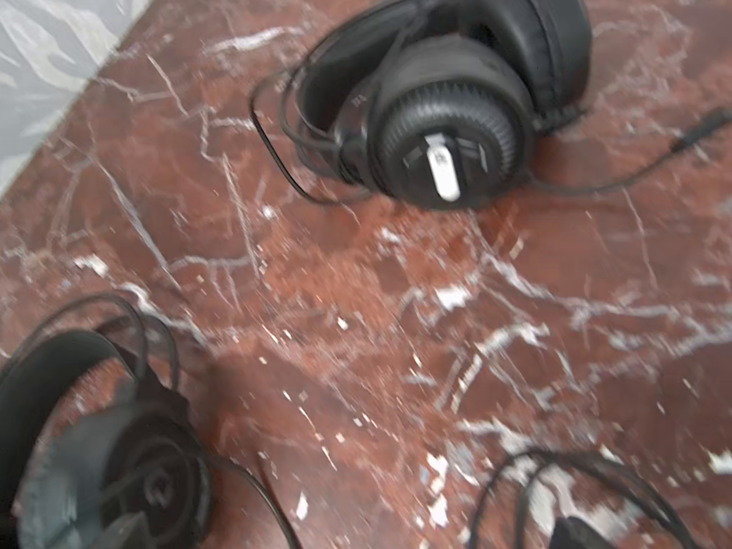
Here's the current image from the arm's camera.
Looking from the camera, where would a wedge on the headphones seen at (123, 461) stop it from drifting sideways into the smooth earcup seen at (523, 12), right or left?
right
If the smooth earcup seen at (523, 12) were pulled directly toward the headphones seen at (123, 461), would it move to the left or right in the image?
left
